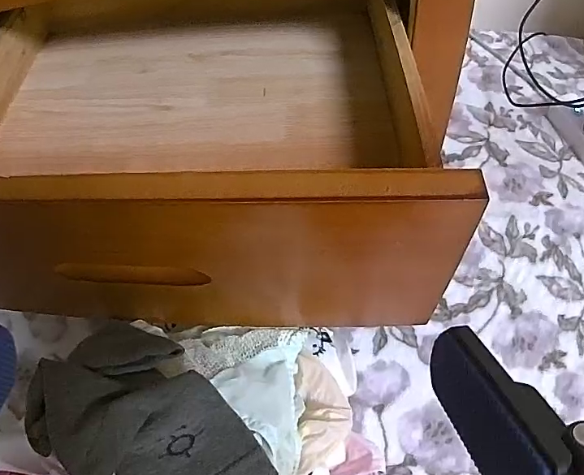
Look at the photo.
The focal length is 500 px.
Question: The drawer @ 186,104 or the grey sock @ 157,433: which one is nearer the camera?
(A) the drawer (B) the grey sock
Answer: (B) the grey sock

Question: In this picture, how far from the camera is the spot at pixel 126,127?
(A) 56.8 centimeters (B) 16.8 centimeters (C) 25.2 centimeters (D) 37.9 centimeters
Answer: (D) 37.9 centimeters

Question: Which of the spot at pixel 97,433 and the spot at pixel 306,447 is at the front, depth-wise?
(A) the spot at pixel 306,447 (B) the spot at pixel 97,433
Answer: (B) the spot at pixel 97,433

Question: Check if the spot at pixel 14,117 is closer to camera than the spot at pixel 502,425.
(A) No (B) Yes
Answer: (A) No

